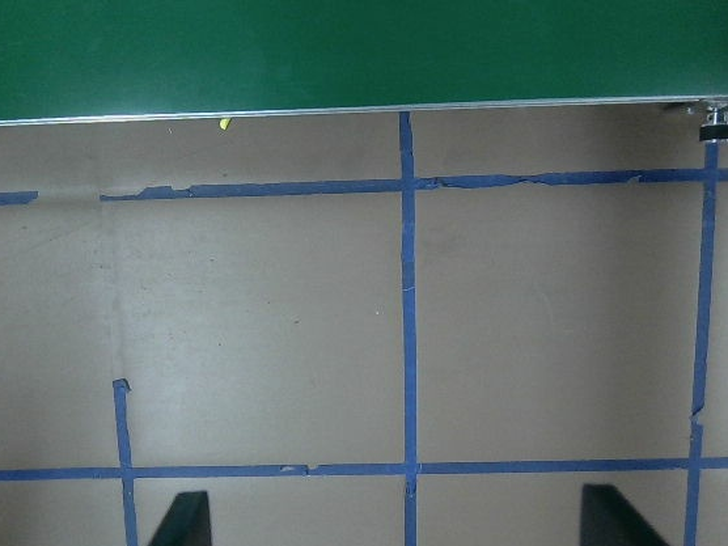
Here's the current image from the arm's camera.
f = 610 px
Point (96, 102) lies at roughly 407 mm from the camera.
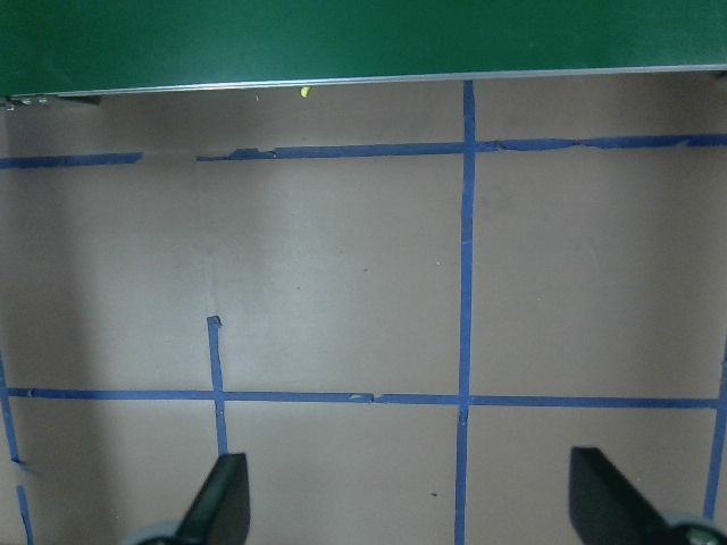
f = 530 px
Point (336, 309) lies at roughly 507 mm from the camera.
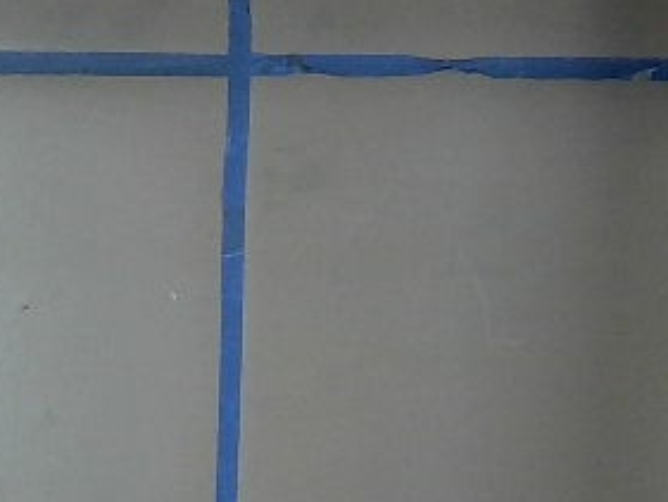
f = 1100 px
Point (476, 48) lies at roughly 495 mm from the camera.
